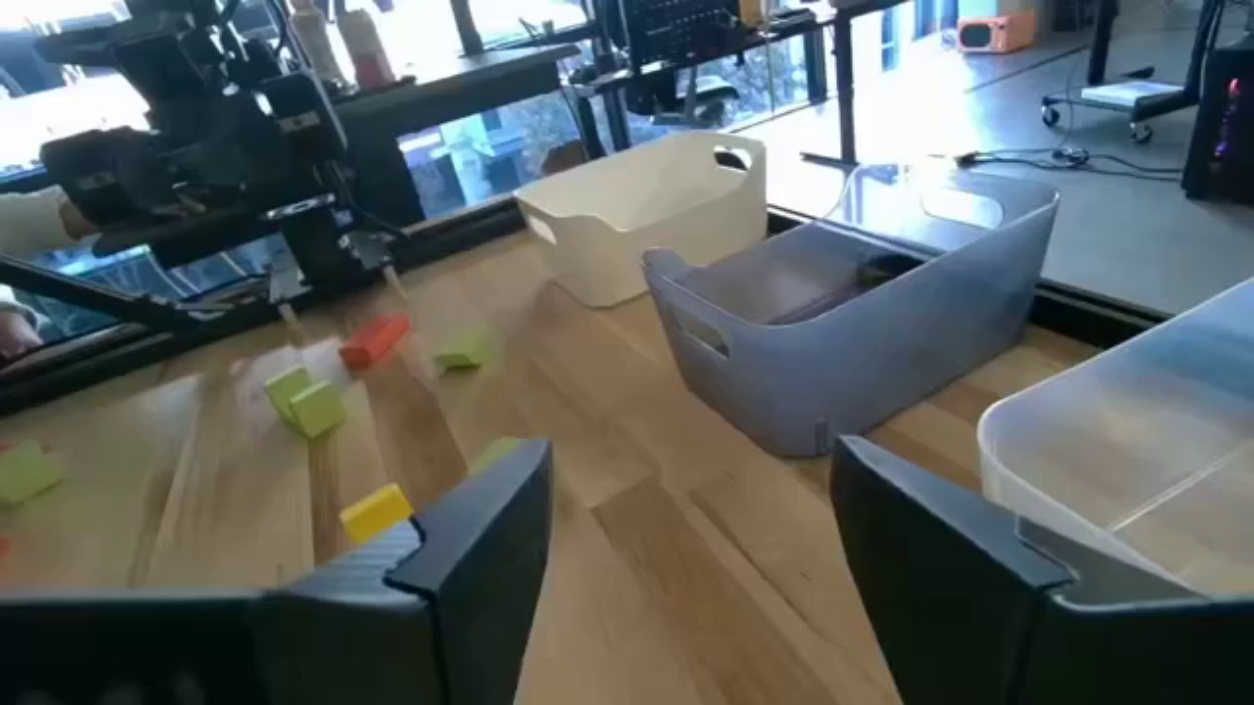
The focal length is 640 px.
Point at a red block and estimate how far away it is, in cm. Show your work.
Position in the image: (373, 341)
Edge pixels: (348, 365), (398, 315)
Size in the image = √((398 − 348)² + (365 − 315)²) = 71 px
Physical size ≈ 6.0 cm
Depth = focal length × physical size ÷ size in the image = 640 × 6.0 ÷ 71 = 54.1 cm
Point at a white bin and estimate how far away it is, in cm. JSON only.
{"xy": [655, 196], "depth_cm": 63.7}
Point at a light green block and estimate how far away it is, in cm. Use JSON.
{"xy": [320, 414], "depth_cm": 43.4}
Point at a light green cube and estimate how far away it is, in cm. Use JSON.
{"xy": [463, 353], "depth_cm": 46.3}
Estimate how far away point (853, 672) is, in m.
0.222
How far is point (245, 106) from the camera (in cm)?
44.5
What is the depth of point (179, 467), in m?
0.438
